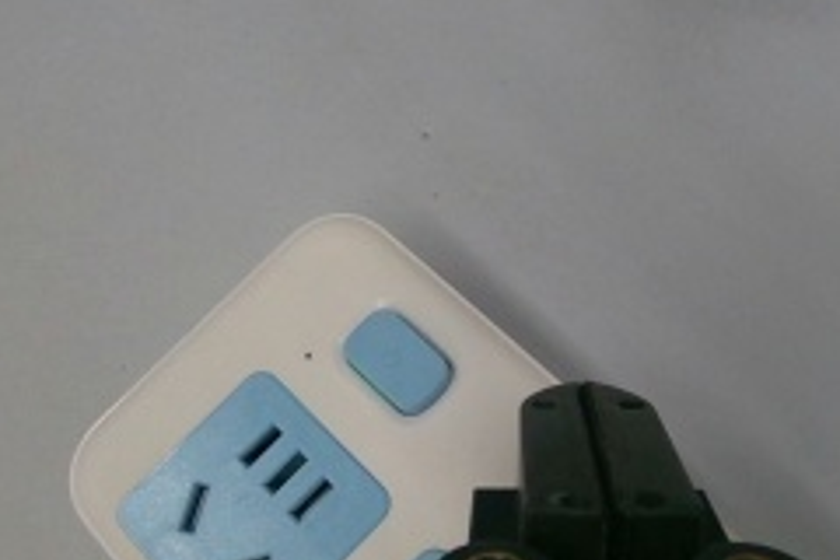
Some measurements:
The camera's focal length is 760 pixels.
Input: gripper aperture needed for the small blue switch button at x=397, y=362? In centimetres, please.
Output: 1.2 cm wide.
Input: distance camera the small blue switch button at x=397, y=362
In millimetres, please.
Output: Estimated at 121 mm.
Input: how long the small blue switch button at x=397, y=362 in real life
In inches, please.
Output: Probably 0.7 in.
